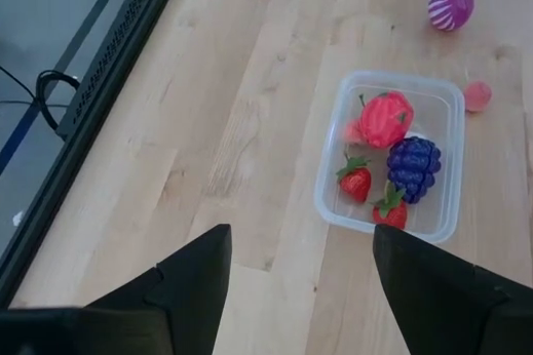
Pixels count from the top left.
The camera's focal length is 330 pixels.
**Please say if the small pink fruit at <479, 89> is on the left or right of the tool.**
right

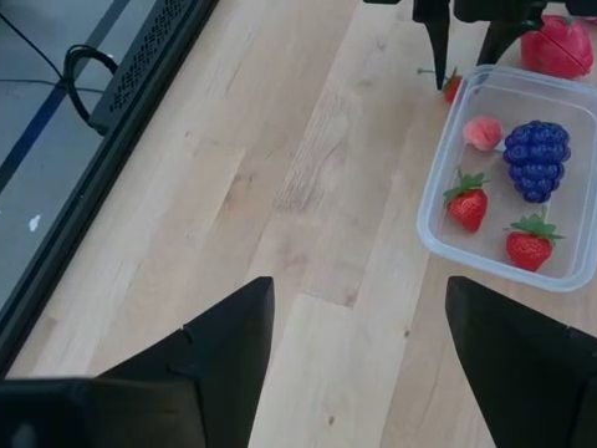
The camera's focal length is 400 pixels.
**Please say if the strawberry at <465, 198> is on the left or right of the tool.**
right

